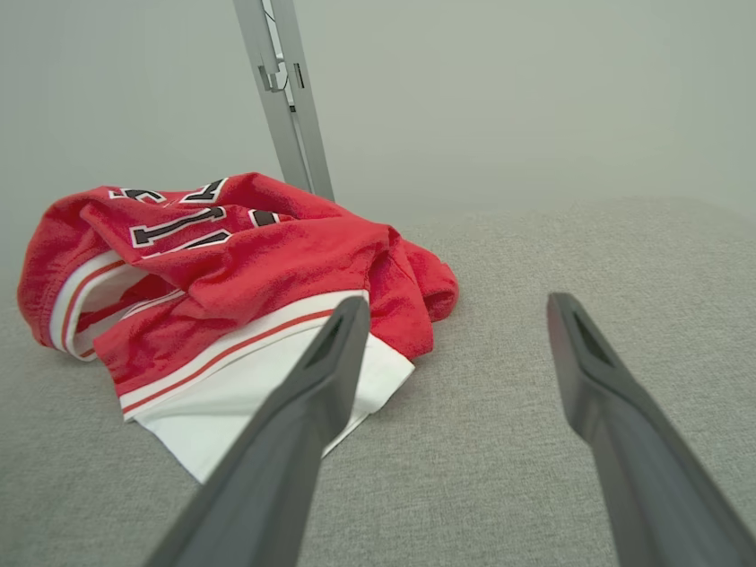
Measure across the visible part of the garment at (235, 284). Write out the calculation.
Physical size ≈ 18.1 cm
Edges: (124, 419), (310, 194)
Size in the image = √((310 - 124)² + (419 - 194)²) = 292 px
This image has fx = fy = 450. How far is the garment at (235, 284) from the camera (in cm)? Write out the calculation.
Depth = focal length · physical size / size in the image = 450 · 18.1 / 292 = 27.9 cm
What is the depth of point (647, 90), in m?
0.705
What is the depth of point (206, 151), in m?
0.715
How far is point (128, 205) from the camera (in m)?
0.264
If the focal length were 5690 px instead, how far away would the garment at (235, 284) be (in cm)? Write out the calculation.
Depth = focal length · physical size / size in the image = 5690 · 18.1 / 292 = 352.7 cm
